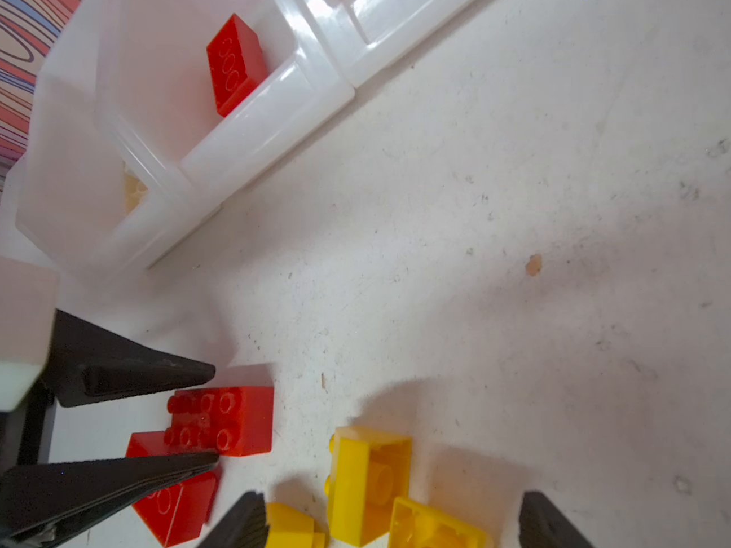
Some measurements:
> To measure how far the red lego at (233,66) is from the gripper, holding the tape's zero end at the gripper, which way would the tape run as seen from the camera, left or right?
left
> Do you disagree or agree: the gripper isn't to the left of the red lego at (233,66) in the wrist camera image.
agree
